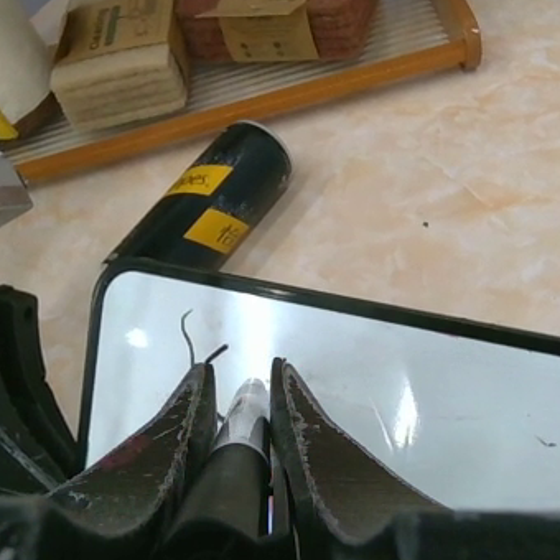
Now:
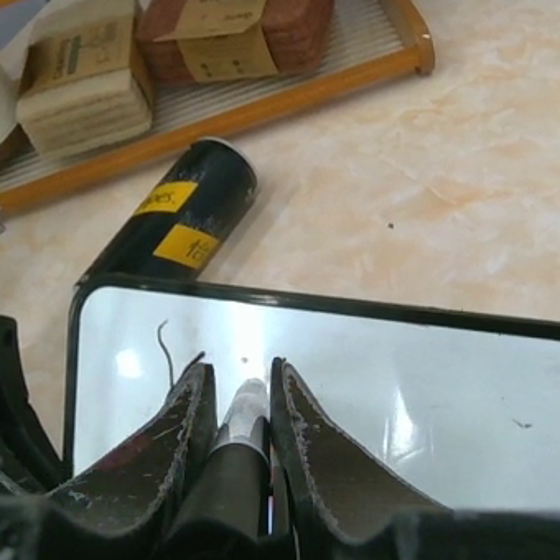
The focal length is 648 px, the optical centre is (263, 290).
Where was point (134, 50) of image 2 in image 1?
[173, 24]
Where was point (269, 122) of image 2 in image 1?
[306, 108]
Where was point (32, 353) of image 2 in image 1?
[54, 326]
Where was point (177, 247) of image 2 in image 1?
[208, 232]
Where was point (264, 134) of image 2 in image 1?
[301, 120]
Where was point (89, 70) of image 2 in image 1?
[127, 42]
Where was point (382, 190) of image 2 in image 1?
[419, 186]
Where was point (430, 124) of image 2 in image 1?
[472, 122]
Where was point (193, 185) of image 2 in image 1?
[228, 169]
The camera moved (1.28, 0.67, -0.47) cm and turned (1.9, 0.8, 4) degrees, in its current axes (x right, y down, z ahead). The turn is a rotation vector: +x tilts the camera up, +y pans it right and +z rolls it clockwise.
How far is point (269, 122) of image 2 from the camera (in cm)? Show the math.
Match in image 1: (306, 108)
Lens distortion: small
Without the rotation = (306, 108) rotated by (-1.9, -0.8, -4) degrees = (285, 129)
Shift in x = 285 - 269 = 16 px
Pixels from centre = 285 - 263 = 22 px
Depth = (focal length * move right - pixels from centre * move ahead) / shift = (648 * 1.28 - 22 * (-0.47)) / 16 = (829.44 - (-10.34)) / 16 = 839.78 / 16 = 52.5 cm
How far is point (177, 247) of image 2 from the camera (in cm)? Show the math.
Match in image 1: (208, 232)
Lens distortion: small
Without the rotation = (208, 232) rotated by (-1.9, -0.8, -4) degrees = (196, 258)
Shift in x = 196 - 177 = 19 px
Pixels from centre = 196 - 263 = -67 px
Depth = (focal length * move right - pixels from centre * move ahead) / shift = (648 * 1.28 - (-67) * (-0.47)) / 19 = (829.44 - 31.49) / 19 = 797.95 / 19 = 42.0 cm
